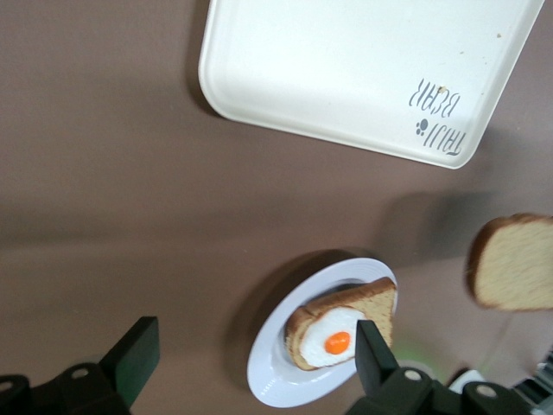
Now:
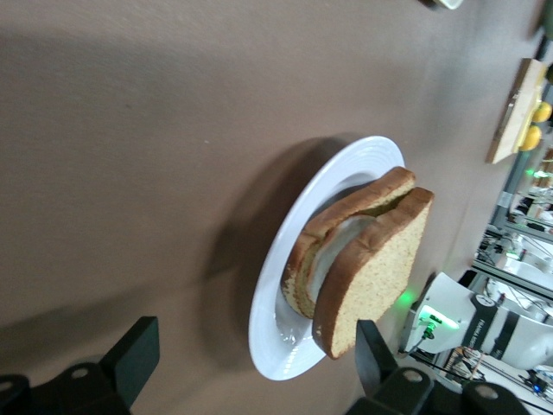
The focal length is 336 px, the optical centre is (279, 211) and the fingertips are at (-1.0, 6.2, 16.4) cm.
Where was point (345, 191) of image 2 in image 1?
[342, 286]
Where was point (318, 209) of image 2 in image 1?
[318, 295]
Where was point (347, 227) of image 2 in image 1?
[333, 313]
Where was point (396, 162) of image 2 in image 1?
[385, 274]
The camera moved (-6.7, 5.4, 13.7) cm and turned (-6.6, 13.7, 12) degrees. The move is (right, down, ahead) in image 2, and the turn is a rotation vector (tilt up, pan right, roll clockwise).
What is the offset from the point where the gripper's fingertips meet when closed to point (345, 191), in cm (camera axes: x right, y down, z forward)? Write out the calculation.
In image 1: (342, 286)
Lens distortion: small
With the camera's turn undone = (342, 286) rotated by (6.6, -13.7, -12) degrees = (271, 239)
Parallax in x = 271 − 345 = -74 px
Pixels from centre = 271 − 279 = -8 px
Depth = (focal length × move right − pixels from centre × move ahead) / parallax = (336 × (-6.7) − (-8) × 13.7) / (-74) = (-2251.2 − (-109.6)) / (-74) = -2141.6 / (-74) = 28.9 cm
Right of the camera = (x − centre x) × depth / focal length = (345 − 279) × 28.9 / 336 = 5.7 cm
Down from the camera = (y − centre y) × depth / focal length = (191 − 211) × 28.9 / 336 = -1.7 cm
Offset = (right, down, depth) − fingertips = (5.7, -1.7, 28.9) − (-1.0, 6.2, 16.4) = (6.7, -7.9, 12.5) cm
If I closed now, would that point be between the fingertips? no
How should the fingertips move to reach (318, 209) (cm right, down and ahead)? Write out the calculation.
In image 1: (318, 295)
Lens distortion: small
With the camera's turn undone = (318, 295) rotated by (6.6, -13.7, -12) degrees = (250, 253)
Parallax in x = 250 − 318 = -68 px
Pixels from centre = 250 − 279 = -29 px
Depth = (focal length × move right − pixels from centre × move ahead) / parallax = (336 × (-6.7) − (-29) × 13.7) / (-68) = (-2251.2 − (-397.3)) / (-68) = -1853.9 / (-68) = 27.3 cm
Right of the camera = (x − centre x) × depth / focal length = (318 − 279) × 27.3 / 336 = 3.2 cm
Down from the camera = (y − centre y) × depth / focal length = (209 − 211) × 27.3 / 336 = -0.2 cm
Offset = (right, down, depth) − fingertips = (3.2, -0.2, 27.3) − (-1.0, 6.2, 16.4) = (4.2, -6.4, 10.9) cm
If I closed now, would that point be between the fingertips? no
